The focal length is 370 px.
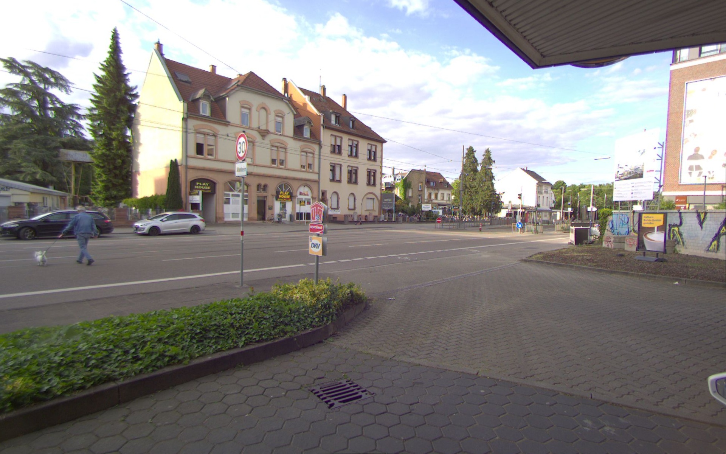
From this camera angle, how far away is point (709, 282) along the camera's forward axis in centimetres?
822

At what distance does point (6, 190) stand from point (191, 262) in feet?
111

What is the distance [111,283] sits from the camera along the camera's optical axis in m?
8.45

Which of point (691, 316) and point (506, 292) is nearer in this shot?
point (691, 316)

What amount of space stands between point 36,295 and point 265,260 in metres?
6.15

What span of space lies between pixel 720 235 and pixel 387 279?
13391 mm

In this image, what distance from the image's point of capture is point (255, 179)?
3802 cm

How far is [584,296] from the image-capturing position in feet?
24.0

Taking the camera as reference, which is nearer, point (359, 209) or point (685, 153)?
point (685, 153)

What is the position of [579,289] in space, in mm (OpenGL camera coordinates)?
(4627, -1245, -8059)

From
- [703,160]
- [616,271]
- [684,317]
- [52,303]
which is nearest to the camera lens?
[684,317]

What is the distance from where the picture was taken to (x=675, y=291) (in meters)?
7.61

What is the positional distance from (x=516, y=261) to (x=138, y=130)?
3959 cm

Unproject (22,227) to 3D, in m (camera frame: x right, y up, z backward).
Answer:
(-17.51, 0.10, -18.98)

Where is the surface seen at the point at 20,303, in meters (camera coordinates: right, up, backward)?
(-6.27, -1.30, -6.76)

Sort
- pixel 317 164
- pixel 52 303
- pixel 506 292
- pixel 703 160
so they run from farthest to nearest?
pixel 317 164 > pixel 703 160 > pixel 506 292 > pixel 52 303

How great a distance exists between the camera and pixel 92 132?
38.4 meters

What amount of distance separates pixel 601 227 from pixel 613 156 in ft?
16.4

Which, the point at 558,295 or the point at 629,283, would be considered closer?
the point at 558,295

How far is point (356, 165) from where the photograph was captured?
49.8 meters

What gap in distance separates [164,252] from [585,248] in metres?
16.2

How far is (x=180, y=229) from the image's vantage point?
25339 millimetres

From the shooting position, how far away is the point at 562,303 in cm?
679
